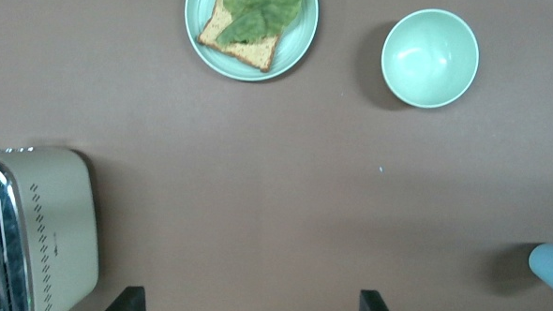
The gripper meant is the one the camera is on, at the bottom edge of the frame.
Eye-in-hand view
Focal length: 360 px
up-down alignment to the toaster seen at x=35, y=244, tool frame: 5.2 cm down
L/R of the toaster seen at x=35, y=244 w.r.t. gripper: left
